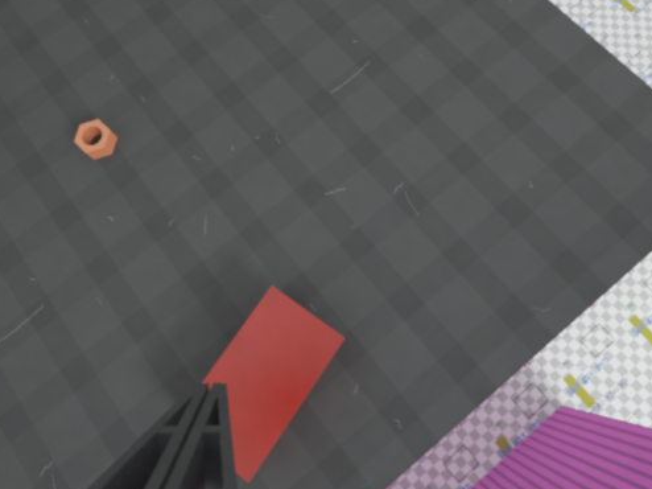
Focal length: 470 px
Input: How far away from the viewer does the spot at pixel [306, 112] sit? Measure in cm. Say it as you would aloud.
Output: Twenty-eight centimetres
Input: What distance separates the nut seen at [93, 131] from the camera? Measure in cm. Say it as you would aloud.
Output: Twenty-seven centimetres
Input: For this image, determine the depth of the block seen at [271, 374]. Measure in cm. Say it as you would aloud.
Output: Twenty-two centimetres
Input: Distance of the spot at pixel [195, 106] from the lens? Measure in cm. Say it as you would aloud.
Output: Twenty-eight centimetres
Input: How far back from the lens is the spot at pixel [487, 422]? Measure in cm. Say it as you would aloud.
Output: Eighty-four centimetres
